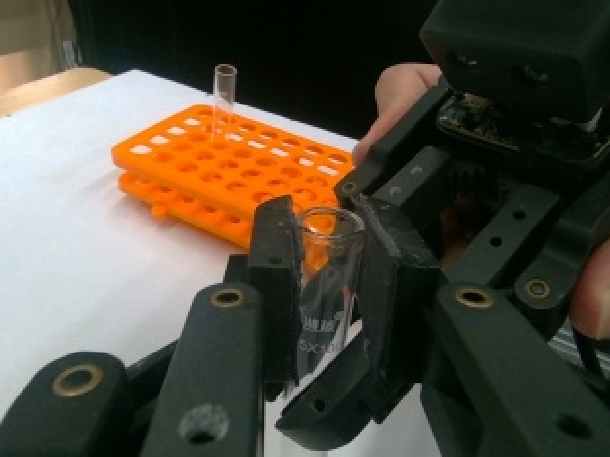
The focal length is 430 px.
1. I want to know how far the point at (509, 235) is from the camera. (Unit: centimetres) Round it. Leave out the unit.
11
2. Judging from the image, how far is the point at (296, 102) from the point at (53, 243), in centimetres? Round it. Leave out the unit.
97
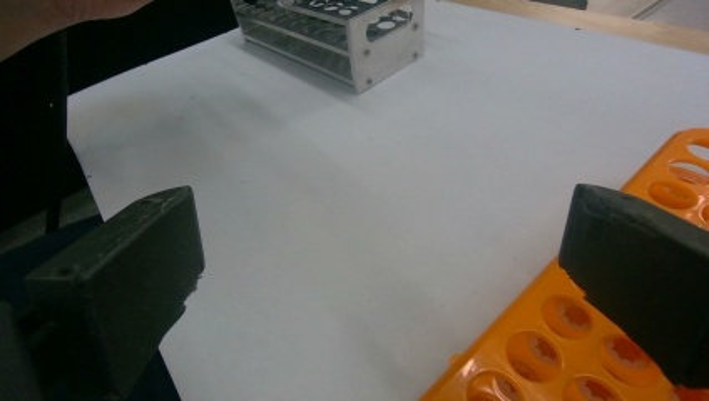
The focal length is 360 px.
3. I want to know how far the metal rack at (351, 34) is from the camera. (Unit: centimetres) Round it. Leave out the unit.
33
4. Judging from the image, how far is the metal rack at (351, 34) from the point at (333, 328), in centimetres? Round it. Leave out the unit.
25
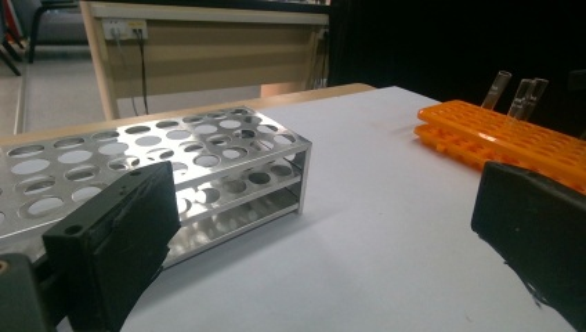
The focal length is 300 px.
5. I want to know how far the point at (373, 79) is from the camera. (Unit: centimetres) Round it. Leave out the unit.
156
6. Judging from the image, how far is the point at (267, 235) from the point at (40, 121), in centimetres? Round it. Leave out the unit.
234
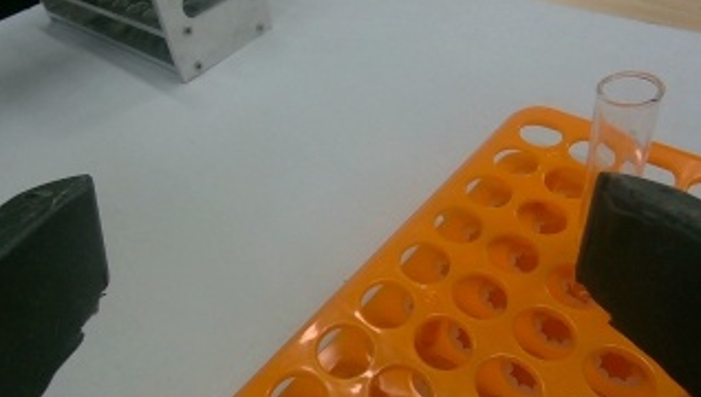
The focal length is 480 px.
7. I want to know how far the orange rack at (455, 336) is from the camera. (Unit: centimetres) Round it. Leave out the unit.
16
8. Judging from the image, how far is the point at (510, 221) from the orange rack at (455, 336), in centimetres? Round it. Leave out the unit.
5
